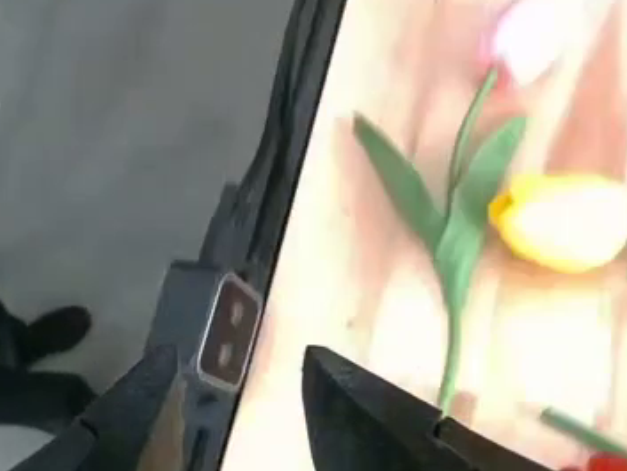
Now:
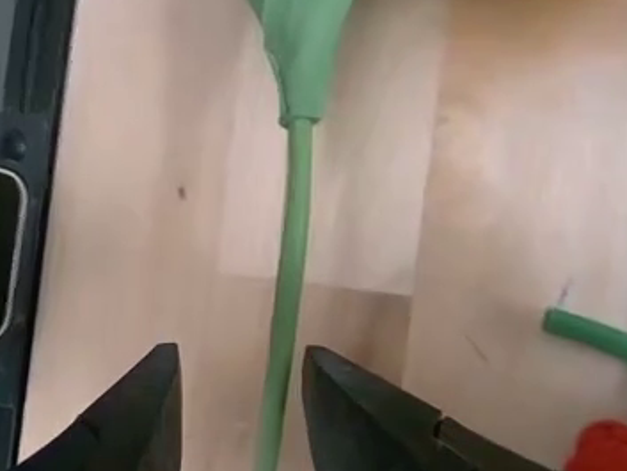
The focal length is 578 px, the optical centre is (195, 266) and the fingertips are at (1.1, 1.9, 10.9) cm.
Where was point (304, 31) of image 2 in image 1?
[458, 266]
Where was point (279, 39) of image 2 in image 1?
[445, 267]
